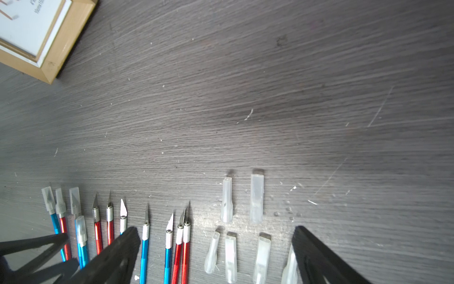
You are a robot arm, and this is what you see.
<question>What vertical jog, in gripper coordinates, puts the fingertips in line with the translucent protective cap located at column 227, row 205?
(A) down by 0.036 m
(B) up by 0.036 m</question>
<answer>A</answer>
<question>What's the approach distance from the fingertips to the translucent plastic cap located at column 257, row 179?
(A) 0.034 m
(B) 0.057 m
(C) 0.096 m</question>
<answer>B</answer>
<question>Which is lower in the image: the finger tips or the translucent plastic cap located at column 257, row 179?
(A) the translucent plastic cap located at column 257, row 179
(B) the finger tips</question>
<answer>B</answer>
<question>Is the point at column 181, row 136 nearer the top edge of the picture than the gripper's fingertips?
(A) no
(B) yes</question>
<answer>B</answer>
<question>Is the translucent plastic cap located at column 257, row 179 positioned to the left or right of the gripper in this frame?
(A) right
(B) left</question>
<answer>A</answer>
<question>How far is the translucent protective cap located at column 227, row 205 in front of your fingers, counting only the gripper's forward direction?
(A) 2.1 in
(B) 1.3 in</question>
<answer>A</answer>
